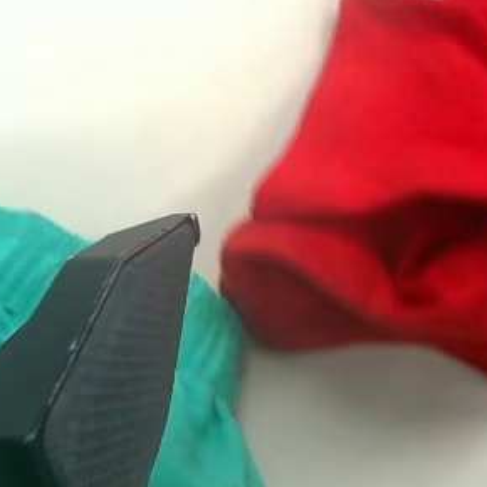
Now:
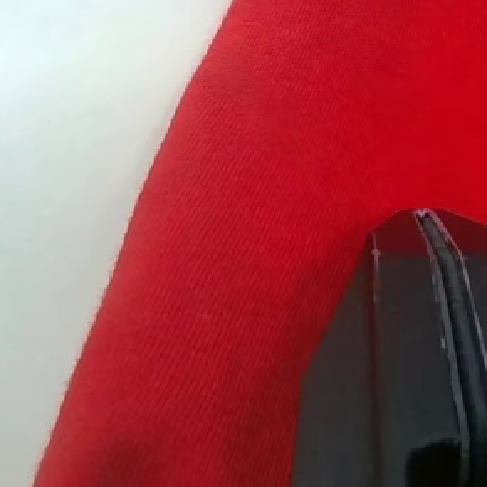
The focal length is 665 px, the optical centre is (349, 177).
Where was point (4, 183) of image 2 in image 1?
[294, 55]
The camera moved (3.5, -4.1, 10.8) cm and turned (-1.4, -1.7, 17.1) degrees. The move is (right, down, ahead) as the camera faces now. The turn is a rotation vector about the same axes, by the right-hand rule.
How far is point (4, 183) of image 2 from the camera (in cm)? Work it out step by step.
In image 1: (294, 55)
Lens distortion: small
Corrected for the turn = (294, 55) rotated by (1.4, 1.7, -17.1) degrees = (277, 57)
Parallax in x = 277 - 4 = 273 px
Pixels from centre = 277 - 349 = -72 px
Depth = (focal length * move right - pixels from centre * move ahead) / parallax = (665 * 3.5 - (-72) * 10.8) / 273 = (2327.5 - (-777.6)) / 273 = 3105.1 / 273 = 11.4 cm
